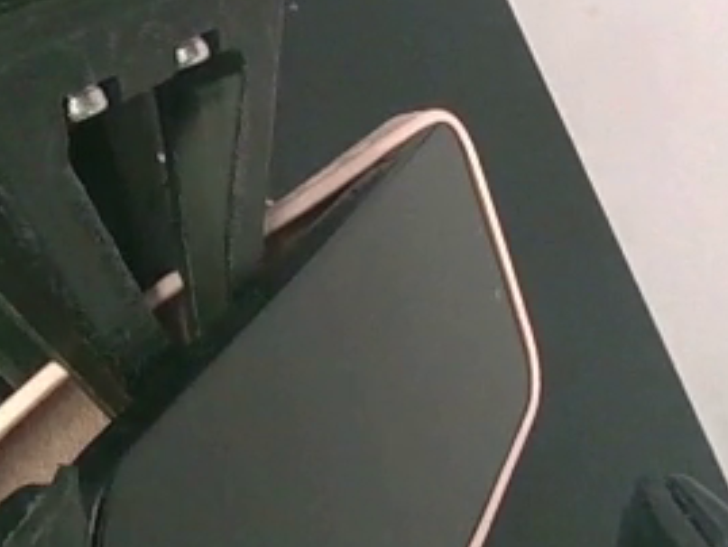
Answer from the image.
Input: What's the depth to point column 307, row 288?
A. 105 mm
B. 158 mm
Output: B
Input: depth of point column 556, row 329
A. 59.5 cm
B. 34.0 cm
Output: A
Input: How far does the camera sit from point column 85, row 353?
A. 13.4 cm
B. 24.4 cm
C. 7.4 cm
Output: A
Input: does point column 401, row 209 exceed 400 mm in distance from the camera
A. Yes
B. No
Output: B
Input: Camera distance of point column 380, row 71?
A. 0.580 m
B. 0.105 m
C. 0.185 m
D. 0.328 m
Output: A
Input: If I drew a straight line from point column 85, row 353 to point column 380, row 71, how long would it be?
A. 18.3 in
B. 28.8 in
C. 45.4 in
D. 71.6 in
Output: A
